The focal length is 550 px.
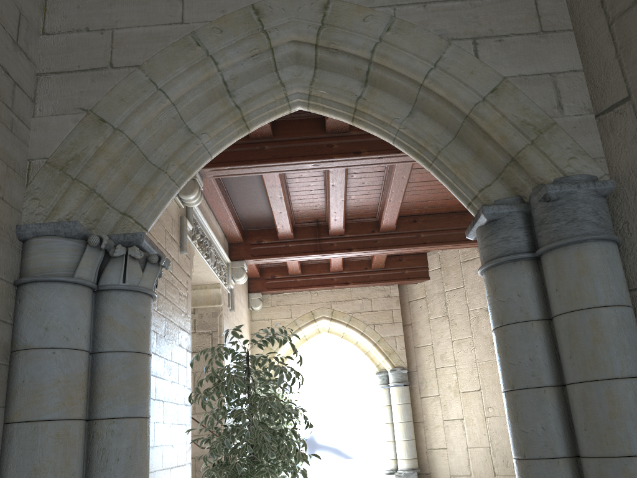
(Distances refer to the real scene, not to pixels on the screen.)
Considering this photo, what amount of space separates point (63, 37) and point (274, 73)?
0.86 meters

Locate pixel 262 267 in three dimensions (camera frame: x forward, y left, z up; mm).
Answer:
(7854, 802, -37)

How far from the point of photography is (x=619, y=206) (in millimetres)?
2006

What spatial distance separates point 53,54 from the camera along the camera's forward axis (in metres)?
2.20

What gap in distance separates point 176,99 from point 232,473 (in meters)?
1.99

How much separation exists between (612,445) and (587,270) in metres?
0.56

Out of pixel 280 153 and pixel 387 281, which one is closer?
pixel 280 153

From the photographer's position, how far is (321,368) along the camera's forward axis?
9.40 m

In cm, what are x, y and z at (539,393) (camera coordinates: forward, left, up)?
(190, -76, -44)

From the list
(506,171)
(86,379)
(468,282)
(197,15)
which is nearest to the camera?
(86,379)

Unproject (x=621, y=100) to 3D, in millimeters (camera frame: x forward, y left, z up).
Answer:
(2031, -1116, 605)

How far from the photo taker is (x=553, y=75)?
210cm

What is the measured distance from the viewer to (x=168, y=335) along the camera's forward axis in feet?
12.2

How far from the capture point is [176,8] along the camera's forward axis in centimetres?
225

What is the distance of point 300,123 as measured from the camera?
4.25m

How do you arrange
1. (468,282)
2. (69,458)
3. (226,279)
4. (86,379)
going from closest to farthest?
(69,458) → (86,379) → (226,279) → (468,282)

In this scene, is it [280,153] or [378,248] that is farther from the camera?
[378,248]

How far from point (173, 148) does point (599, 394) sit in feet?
5.88

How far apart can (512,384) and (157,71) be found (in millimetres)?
1785

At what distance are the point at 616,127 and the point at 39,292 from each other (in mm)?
2145

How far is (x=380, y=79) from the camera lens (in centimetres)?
223

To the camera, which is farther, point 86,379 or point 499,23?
point 499,23

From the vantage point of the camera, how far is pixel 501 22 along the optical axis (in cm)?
218
